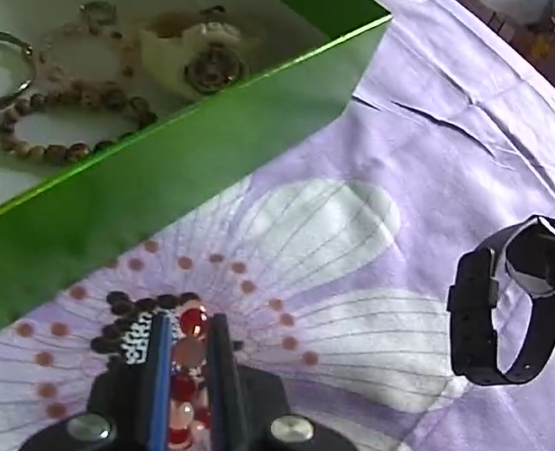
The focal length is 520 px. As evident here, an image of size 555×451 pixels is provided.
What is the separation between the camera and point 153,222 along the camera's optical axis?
0.201 metres

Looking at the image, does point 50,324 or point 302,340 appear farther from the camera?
point 302,340

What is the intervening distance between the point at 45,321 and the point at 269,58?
0.193 meters

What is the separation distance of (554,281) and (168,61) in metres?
0.201

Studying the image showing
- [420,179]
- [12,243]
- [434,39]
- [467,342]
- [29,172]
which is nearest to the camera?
[12,243]

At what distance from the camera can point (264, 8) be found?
279mm

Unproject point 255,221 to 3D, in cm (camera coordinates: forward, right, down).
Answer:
(23.2, -1.0, -0.2)

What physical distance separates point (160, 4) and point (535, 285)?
26.3 cm

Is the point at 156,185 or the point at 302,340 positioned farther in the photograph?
the point at 302,340

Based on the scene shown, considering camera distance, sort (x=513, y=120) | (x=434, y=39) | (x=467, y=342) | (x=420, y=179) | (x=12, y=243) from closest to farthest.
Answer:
(x=12, y=243) < (x=467, y=342) < (x=420, y=179) < (x=513, y=120) < (x=434, y=39)

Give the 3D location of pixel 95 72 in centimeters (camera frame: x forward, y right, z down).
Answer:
(24.8, -9.3, -7.9)

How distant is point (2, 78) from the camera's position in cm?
22.9

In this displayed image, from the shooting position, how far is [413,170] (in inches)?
11.25

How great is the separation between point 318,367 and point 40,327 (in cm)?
11.0

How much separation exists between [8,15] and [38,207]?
0.635 feet

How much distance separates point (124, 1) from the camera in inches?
11.38

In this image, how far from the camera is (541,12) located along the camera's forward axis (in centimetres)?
109.0

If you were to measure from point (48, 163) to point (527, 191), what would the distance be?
0.940ft

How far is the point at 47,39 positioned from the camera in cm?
25.2

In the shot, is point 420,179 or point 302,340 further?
point 420,179

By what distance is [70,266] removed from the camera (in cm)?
17.3

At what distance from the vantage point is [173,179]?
0.184 meters

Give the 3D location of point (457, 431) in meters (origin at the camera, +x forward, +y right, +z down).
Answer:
(0.207, 0.082, 0.090)
